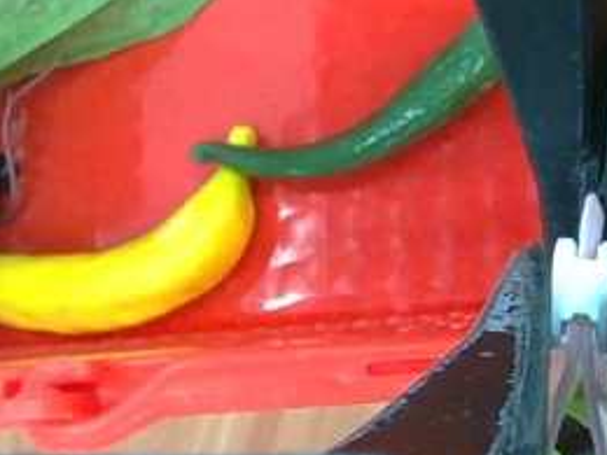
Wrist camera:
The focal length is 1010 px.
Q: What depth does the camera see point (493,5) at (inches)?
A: 5.1 inches
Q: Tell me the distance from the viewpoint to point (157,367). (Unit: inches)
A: 9.3 inches
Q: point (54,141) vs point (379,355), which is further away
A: point (54,141)
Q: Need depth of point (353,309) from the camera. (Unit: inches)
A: 18.7 inches
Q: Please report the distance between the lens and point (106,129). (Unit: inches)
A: 20.7 inches
